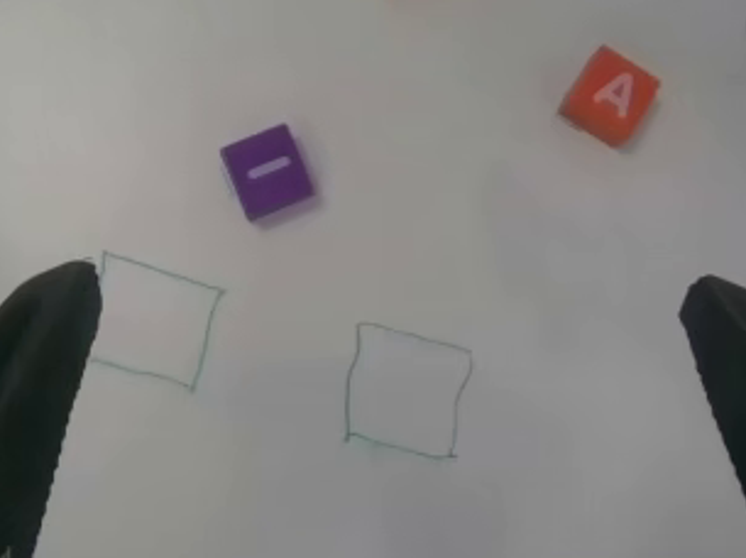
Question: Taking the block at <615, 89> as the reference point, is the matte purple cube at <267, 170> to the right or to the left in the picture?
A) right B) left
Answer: B

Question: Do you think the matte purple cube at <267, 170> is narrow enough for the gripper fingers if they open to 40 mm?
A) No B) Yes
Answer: B

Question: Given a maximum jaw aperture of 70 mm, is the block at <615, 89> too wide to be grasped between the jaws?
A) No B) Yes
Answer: A

